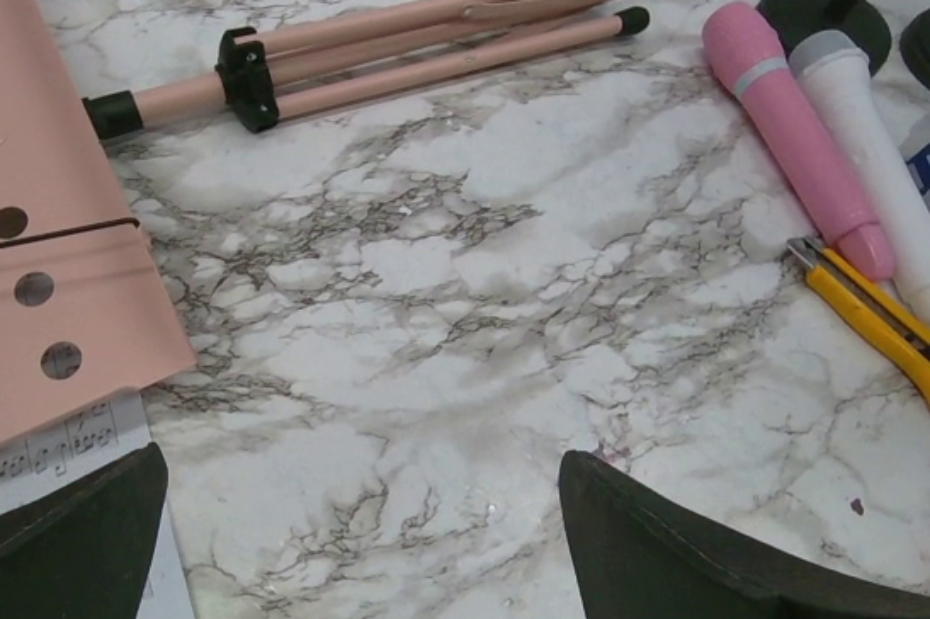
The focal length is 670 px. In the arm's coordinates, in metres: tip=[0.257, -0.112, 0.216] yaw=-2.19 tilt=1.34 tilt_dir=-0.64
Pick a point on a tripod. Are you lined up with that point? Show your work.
Tripod: at (262, 67)
Spot straight below the gripper: (341, 603)
Gap right in the picture ≈ -0.060 m
Gap up in the picture ≈ 0.316 m
Picture right, in the arm's axes = (cos(yaw), sin(yaw)) = (cos(-2.19), sin(-2.19)) = (-0.580, -0.814)
Picture up, in the arm's axes = (-sin(yaw), cos(yaw)) = (0.814, -0.580)
Move = gap right × picture right + gap up × picture up = -0.060 × (-0.580, -0.814) + 0.316 × (0.814, -0.580) = (0.292, -0.134) m
Target = tip + move = (0.257, -0.112) + (0.292, -0.134) = (0.549, -0.246) m
Distance to move = √(0.292² + (-0.134)²) = 0.321 m
Lined up (within 0.02 m)? 0.321 ≥ 0.02, so no
